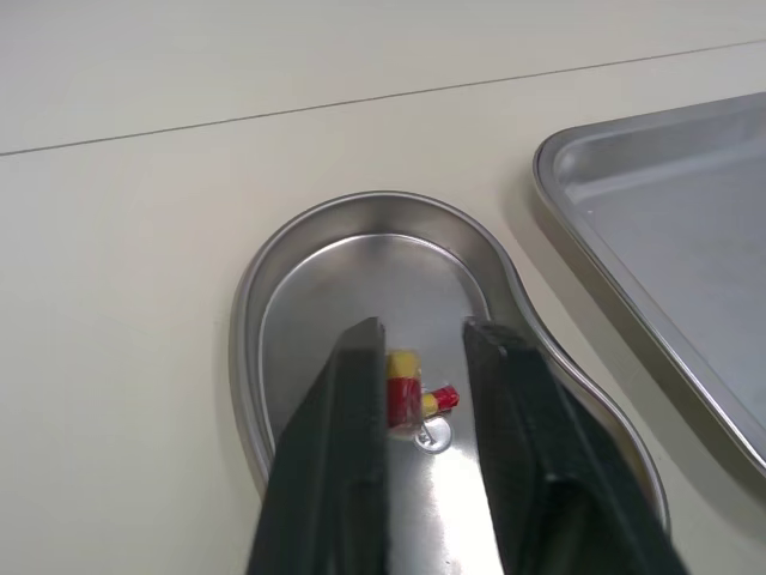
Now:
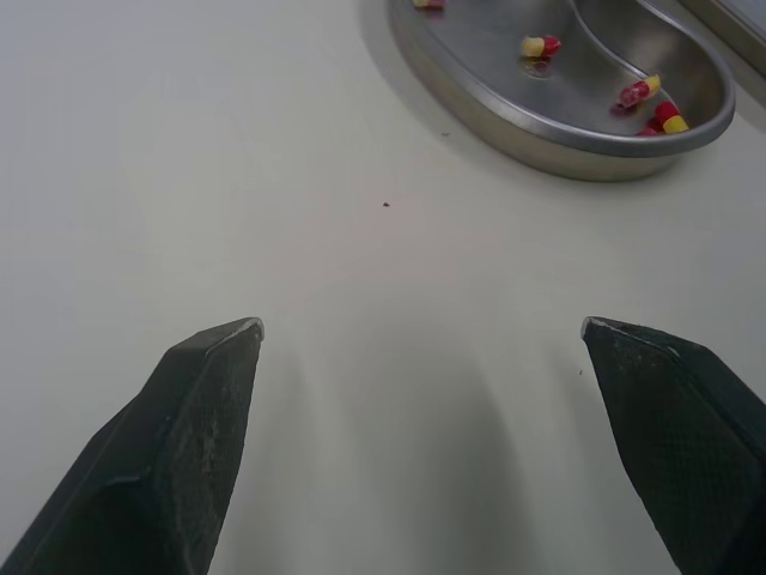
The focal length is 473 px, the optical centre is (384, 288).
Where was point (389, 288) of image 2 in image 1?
out of view
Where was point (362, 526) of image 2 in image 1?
out of view
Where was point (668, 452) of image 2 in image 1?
on the gripper
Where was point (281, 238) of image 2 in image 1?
out of view
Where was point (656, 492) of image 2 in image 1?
on the gripper
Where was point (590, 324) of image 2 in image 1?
on the gripper
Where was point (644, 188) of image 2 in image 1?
out of view
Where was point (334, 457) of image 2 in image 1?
out of view
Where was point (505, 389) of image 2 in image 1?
out of view
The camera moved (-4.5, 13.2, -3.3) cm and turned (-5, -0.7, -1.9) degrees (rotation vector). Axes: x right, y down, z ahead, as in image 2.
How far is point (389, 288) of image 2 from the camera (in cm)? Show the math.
Match in image 1: out of view, so can't triangulate
Estimated depth ≈ 14.4 cm
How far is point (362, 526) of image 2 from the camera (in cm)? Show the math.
Match in image 1: out of view, so can't triangulate
Estimated depth ≈ 10.9 cm
